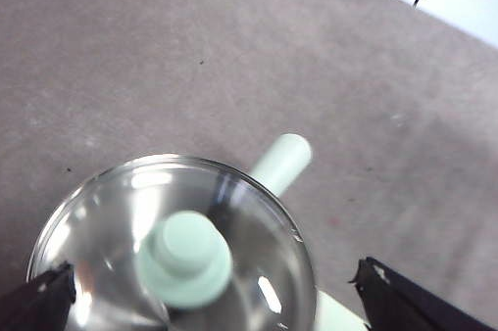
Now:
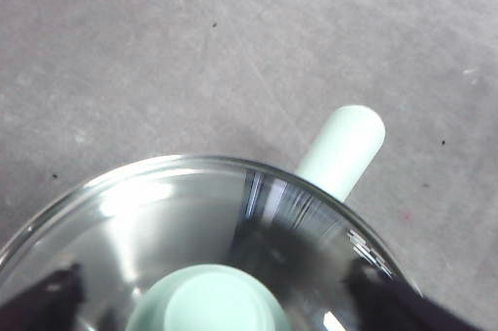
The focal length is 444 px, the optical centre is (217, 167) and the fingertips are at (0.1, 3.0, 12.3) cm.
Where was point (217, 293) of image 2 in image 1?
[191, 221]
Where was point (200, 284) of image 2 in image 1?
[183, 216]
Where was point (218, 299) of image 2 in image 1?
[191, 224]
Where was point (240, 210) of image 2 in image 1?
[213, 197]
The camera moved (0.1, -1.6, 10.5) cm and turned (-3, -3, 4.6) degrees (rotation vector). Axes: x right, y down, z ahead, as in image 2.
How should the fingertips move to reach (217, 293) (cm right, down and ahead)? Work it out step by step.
Match in image 1: (191, 221)
Lens distortion: small
With the camera's turn undone = (191, 221) rotated by (3, 3, -4.6) degrees = (218, 198)
Disparity in y = 198 - 293 = -95 px
Pixels from centre = 198 - 167 = 31 px
Depth = (focal length * move down - pixels from centre * move ahead) / disparity = (444 * (-1.6) - 31 * 10.5) / (-95) = (-710.4 - 325.5) / (-95) = -1035.9 / (-95) = 10.9 cm
Right of the camera = (x - centre x) * depth / focal length = (217 - 217) * 10.9 / 444 = 0.0 cm
Down from the camera = (y - centre y) * depth / focal length = (293 - 167) * 10.9 / 444 = 3.1 cm
From the fingertips = (right, down, depth) - fingertips = (0.0, 3.1, 10.9) - (0.1, 3.0, 12.3) = (-0.1, 0.1, -1.4) cm
Is that point where the fingertips would close? yes
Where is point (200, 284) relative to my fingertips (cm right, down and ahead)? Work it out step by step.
Match in image 1: (183, 216)
Lens distortion: small
With the camera's turn undone = (183, 216) rotated by (3, 3, -4.6) degrees = (209, 194)
Disparity in y = 194 - 284 = -90 px
Pixels from centre = 194 - 167 = 27 px
Depth = (focal length * move down - pixels from centre * move ahead) / disparity = (444 * (-1.6) - 27 * 10.5) / (-90) = (-710.4 - 283.5) / (-90) = -993.9 / (-90) = 11.0 cm
Right of the camera = (x - centre x) * depth / focal length = (200 - 217) * 11.0 / 444 = -0.4 cm
Down from the camera = (y - centre y) * depth / focal length = (284 - 167) * 11.0 / 444 = 2.9 cm
From the fingertips = (right, down, depth) - fingertips = (-0.4, 2.9, 11.0) - (0.1, 3.0, 12.3) = (-0.5, -0.1, -1.3) cm
Is that point where the fingertips would close? yes
